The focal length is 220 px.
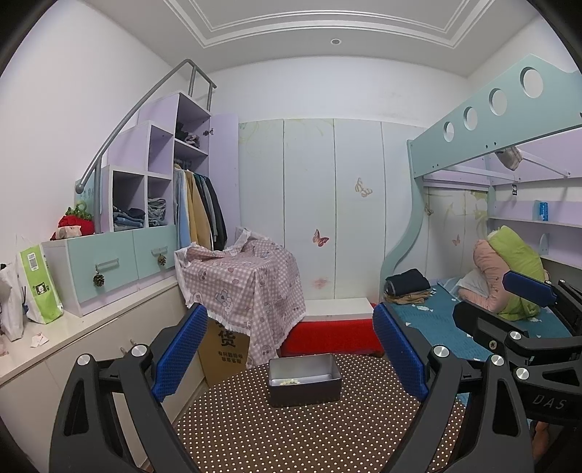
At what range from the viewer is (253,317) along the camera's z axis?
974 mm

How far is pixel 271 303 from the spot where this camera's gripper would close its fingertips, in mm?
1044

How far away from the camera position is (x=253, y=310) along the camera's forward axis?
3.231ft

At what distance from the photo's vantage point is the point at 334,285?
5.841ft

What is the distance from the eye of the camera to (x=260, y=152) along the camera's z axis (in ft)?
5.57

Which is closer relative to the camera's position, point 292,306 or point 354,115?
point 292,306

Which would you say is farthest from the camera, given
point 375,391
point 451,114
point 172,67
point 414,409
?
point 172,67

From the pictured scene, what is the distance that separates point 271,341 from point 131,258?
777 mm

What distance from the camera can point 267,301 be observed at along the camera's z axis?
3.622ft

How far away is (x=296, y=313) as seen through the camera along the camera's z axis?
4.888 feet

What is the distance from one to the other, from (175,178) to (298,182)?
0.92m

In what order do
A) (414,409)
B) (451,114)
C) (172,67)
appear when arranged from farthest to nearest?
(172,67), (451,114), (414,409)

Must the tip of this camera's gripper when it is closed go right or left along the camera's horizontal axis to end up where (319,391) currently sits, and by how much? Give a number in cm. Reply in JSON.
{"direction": "right", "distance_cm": 5.3}

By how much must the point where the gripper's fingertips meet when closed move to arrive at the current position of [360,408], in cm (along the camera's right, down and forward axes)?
(13.7, 29.3, 21.5)

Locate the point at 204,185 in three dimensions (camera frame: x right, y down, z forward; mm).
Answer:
(-619, -413, 1485)

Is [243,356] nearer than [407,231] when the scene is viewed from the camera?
Yes

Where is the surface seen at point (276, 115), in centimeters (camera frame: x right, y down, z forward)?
(-12.4, -107.0, 166.1)

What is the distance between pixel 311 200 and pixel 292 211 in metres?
0.17

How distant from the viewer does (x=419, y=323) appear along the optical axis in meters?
1.14

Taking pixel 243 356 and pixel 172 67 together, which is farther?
pixel 172 67

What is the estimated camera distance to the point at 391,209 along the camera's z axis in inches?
64.97

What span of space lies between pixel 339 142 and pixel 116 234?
5.313 ft

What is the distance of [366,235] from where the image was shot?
1703 mm

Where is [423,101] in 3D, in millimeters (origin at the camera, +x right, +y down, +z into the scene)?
(1212, -1307, 1499)

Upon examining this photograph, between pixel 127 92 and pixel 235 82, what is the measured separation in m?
1.03

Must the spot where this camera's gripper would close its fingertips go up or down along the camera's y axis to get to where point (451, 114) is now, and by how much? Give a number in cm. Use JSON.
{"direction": "up", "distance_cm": 73.9}

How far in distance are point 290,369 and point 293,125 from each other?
1.72m
